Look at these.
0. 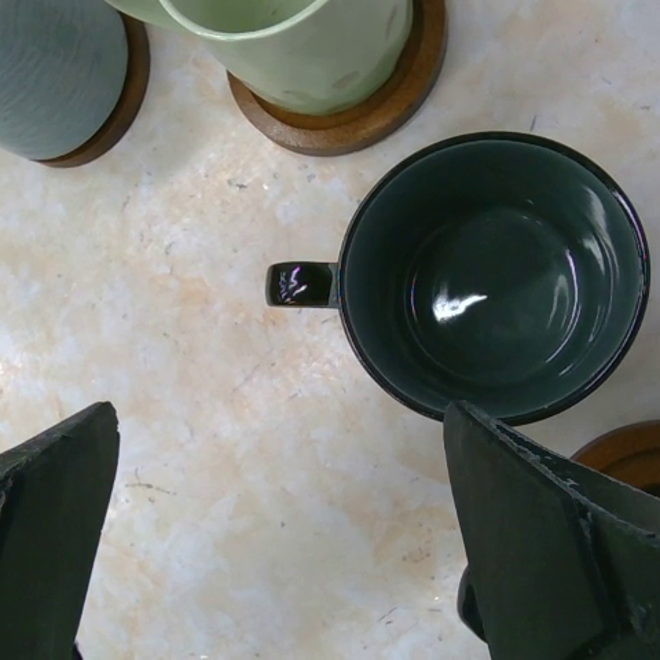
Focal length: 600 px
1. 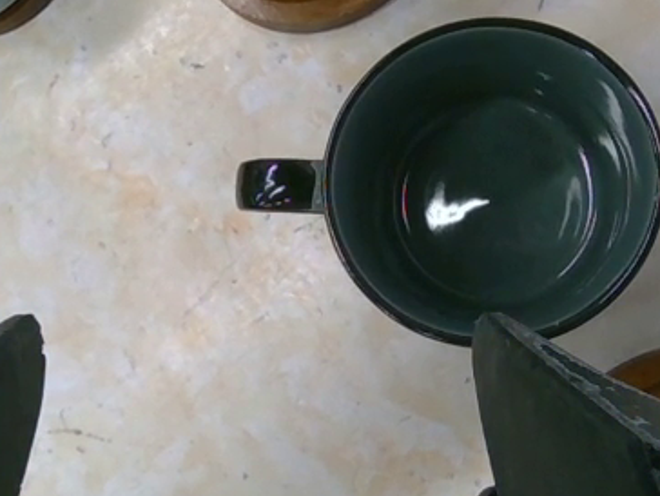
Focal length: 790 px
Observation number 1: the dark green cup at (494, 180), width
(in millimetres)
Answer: Approximately 90 millimetres.
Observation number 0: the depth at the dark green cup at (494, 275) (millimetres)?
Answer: Approximately 255 millimetres.
